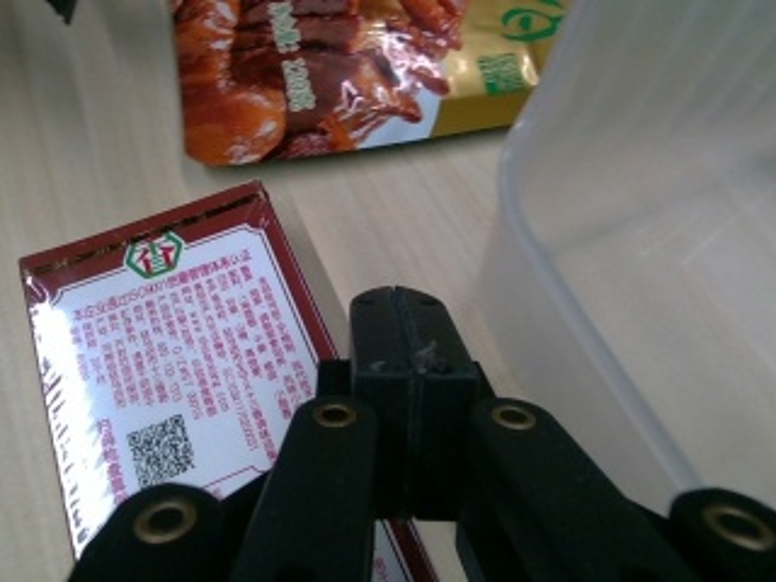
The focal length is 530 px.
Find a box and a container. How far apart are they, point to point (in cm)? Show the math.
Box: pixel (153, 389), depth: about 10.8 cm
Container: pixel (699, 229), depth: about 15.1 cm
Gap in the image plane: about 14.8 cm
Depth gap = 15.1 - 10.8 = 4.3 cm
Distance = sqrt(gap in the image plane^2 + depth gap^2) = sqrt(14.8^2 + 4.3^2) = 15.4 cm
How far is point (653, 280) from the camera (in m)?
0.145
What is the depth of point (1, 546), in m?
0.117
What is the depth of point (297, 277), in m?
0.118
